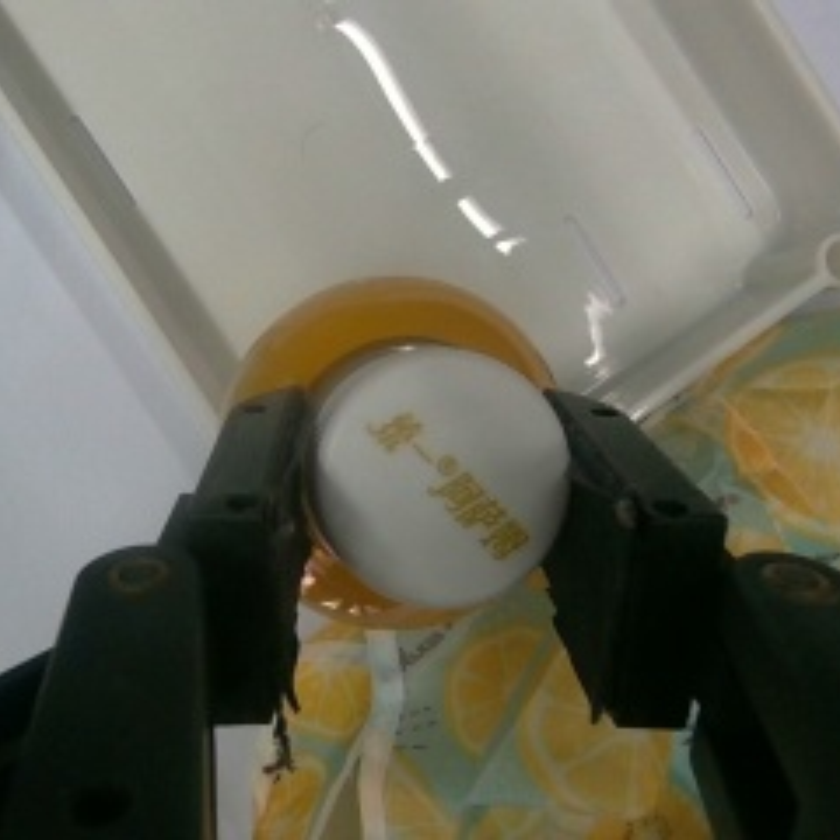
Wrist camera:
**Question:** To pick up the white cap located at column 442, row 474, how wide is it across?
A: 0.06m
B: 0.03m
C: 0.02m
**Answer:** B

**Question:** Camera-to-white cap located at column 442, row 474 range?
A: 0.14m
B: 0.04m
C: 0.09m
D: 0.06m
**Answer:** C

